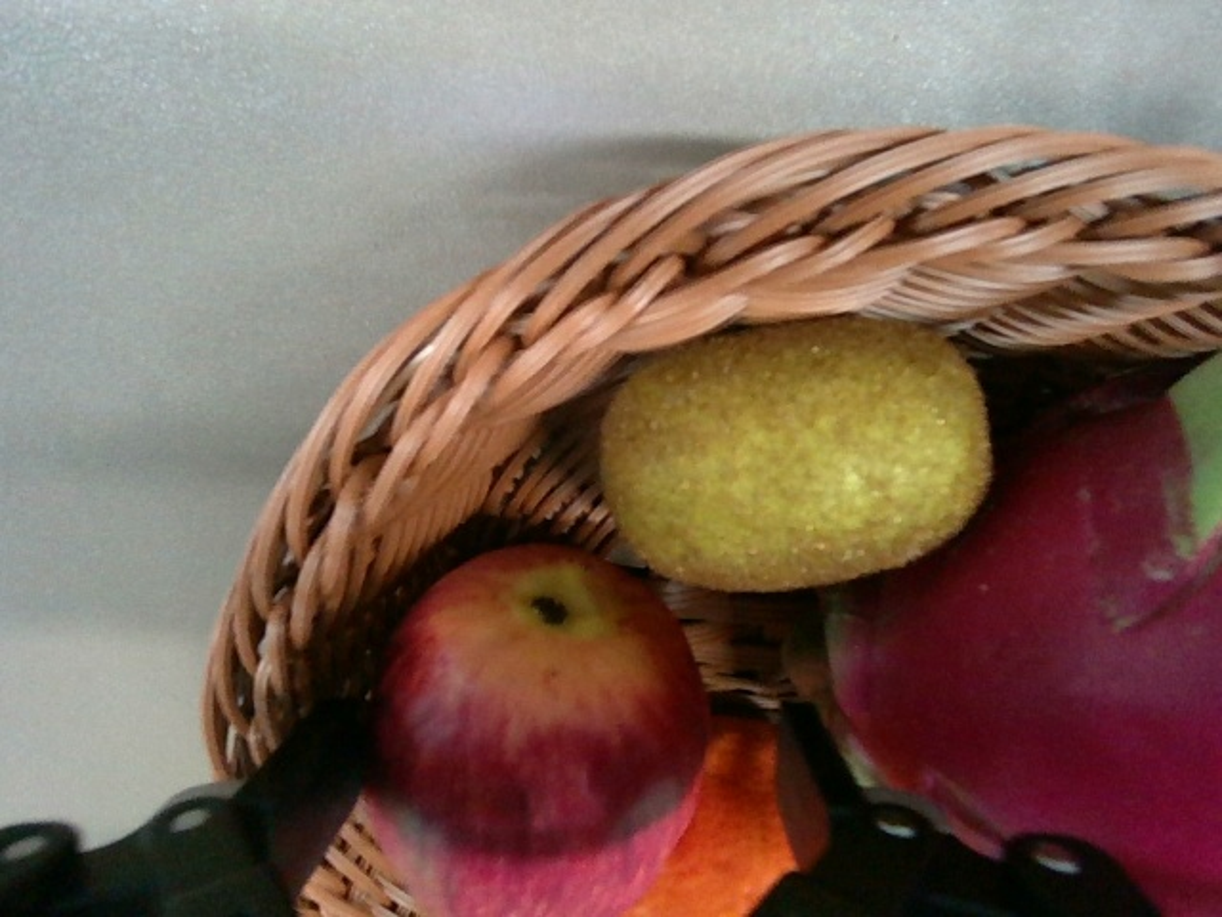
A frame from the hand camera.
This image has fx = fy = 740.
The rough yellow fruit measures 4 centimetres across.
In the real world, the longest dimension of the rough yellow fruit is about 6 centimetres.
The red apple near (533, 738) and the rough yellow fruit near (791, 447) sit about 6 centimetres from each other.
